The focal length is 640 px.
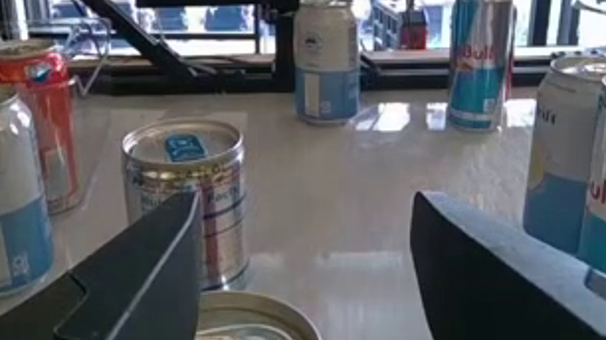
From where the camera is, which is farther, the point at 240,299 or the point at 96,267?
the point at 240,299

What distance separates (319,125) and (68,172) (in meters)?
0.27

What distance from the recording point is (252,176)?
1.813 ft

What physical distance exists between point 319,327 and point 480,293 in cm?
29.9

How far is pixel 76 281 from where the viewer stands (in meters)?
0.07

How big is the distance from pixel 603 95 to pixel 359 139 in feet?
0.97

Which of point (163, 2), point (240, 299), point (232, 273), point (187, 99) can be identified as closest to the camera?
point (240, 299)

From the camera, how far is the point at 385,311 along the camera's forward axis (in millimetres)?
386

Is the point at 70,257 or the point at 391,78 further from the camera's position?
the point at 391,78

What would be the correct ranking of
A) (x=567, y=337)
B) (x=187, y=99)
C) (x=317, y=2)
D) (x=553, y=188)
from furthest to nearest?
(x=187, y=99), (x=317, y=2), (x=553, y=188), (x=567, y=337)

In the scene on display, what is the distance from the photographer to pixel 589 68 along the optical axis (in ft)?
1.31

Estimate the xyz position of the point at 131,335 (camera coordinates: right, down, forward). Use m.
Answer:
(-0.018, 0.017, 0.066)

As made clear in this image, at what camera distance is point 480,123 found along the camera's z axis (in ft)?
2.10

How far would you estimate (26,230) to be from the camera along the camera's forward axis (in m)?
0.38

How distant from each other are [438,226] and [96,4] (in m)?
0.70

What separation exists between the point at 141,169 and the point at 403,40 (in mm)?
3392

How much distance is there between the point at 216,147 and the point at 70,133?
24.5 centimetres

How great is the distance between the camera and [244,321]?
186 millimetres

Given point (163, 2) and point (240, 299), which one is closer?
point (240, 299)

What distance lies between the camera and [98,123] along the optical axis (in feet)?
2.20

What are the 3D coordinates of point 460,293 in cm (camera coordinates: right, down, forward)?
(2.1, 1.6, 9.0)

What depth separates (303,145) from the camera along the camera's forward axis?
0.61 meters

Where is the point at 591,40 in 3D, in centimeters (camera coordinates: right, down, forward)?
(160.6, -73.4, 366.6)
